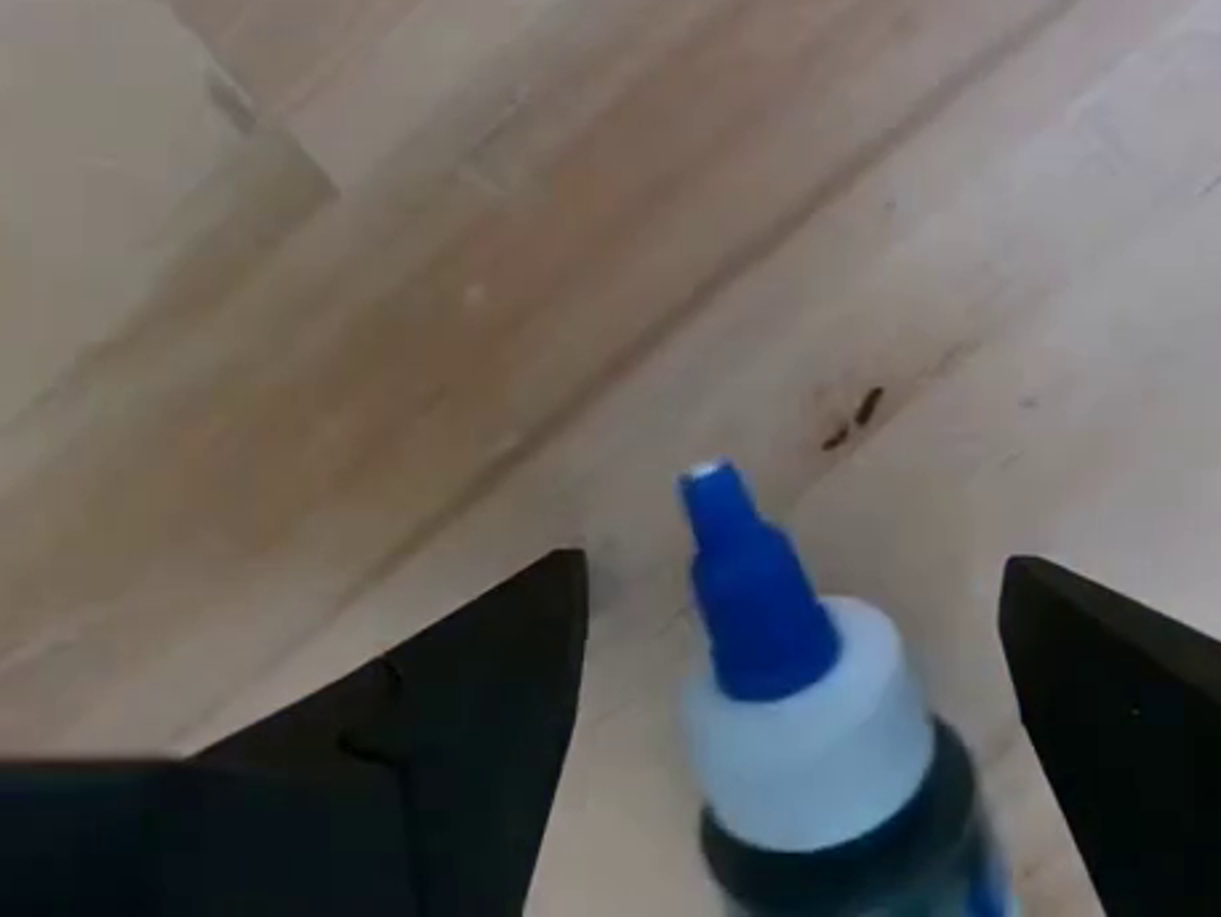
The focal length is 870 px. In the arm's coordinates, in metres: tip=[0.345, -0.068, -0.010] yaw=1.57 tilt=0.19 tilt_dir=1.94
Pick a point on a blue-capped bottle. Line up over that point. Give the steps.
Blue-capped bottle: at (793, 678)
Where the gripper would land: (799, 589)
Error right in the image ~ -0.003 m
Error up in the image ~ -0.005 m
Image right, in the arm's axes = (cos(yaw), sin(yaw)) = (cos(1.57), sin(1.57)) = (0.001, 1.000)
Image up, in the arm's axes = (-sin(yaw), cos(yaw)) = (-1.000, 0.001)
Move = error right * image right + error up * image up = -0.003 * (0.001, 1.000) + (-0.005) * (-1.000, 0.001) = (0.005, -0.003) m
Goal = tip + move = (0.345, -0.068) + (0.005, -0.003) = (0.350, -0.071) m
Distance to move = sqrt(0.005**2 + (-0.003)**2) = 0.006 m
Already lined up (within 0.02 m)? 0.006 < 0.02, so yes
